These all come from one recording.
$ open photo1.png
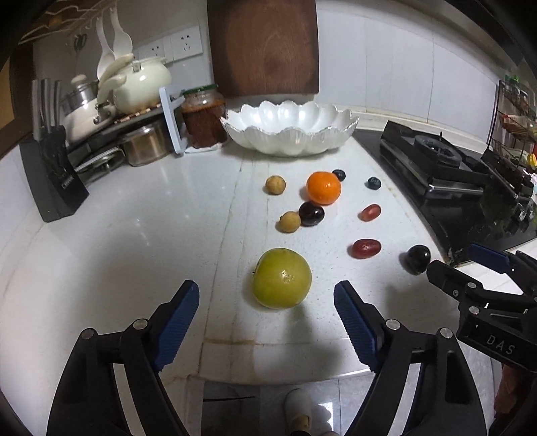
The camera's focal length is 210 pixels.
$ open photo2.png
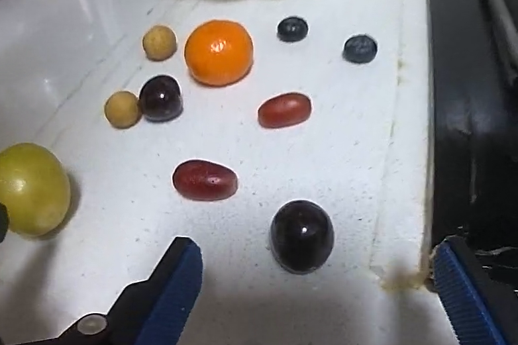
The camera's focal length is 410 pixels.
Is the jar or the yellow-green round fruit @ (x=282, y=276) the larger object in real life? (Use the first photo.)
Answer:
the jar
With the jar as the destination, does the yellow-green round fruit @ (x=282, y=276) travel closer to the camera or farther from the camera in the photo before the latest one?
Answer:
farther
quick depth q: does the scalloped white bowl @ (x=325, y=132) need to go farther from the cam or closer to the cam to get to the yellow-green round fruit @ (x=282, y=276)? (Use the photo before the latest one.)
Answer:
closer
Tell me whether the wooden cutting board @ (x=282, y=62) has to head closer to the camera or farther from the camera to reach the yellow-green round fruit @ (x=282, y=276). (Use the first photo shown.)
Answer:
closer
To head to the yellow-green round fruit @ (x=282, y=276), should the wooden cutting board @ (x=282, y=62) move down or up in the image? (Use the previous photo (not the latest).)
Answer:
down
